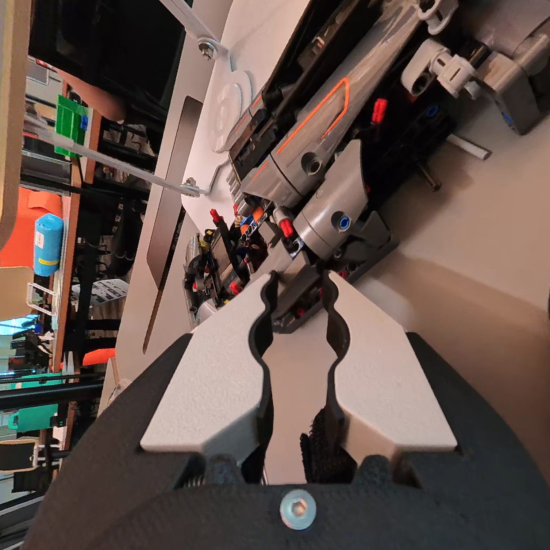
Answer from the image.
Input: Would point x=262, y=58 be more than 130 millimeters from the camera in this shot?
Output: yes
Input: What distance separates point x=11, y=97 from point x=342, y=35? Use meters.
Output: I'd say 0.19 meters.
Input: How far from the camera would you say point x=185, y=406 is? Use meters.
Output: Estimated at 0.07 meters.
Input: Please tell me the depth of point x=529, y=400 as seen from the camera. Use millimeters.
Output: 96 millimeters.
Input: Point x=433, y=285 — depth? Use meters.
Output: The depth is 0.13 meters.
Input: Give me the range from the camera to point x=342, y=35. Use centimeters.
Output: 12 centimeters or so.
